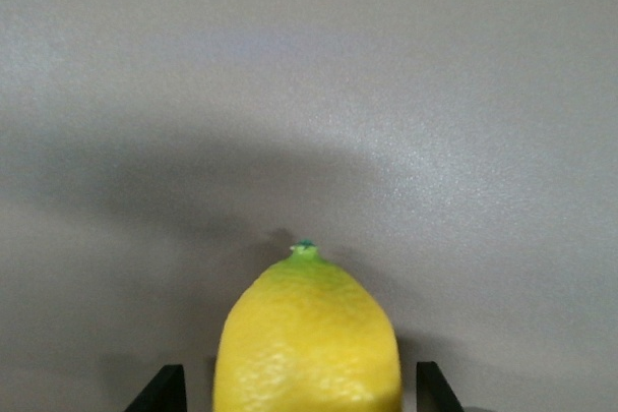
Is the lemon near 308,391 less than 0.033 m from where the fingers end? no
